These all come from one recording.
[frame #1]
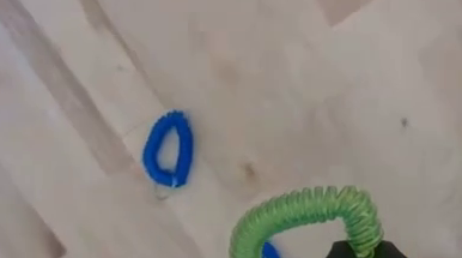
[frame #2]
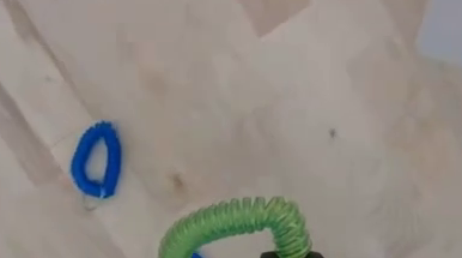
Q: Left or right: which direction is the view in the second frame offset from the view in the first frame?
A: right
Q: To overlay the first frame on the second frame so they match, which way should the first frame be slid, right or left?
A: left
